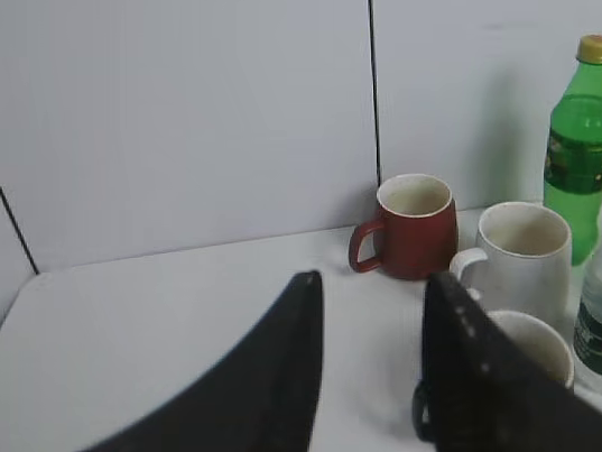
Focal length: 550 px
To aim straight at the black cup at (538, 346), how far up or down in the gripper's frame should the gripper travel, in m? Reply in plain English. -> Relative to where the jaws point in the wrist view, the black cup at (538, 346) is 0.202 meters down.
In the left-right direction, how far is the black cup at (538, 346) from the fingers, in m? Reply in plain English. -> The left/right gap between the gripper fingers and the black cup at (538, 346) measures 0.131 meters to the right.
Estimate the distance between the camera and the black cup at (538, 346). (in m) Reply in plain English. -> The image puts the black cup at (538, 346) at a depth of 0.418 meters.
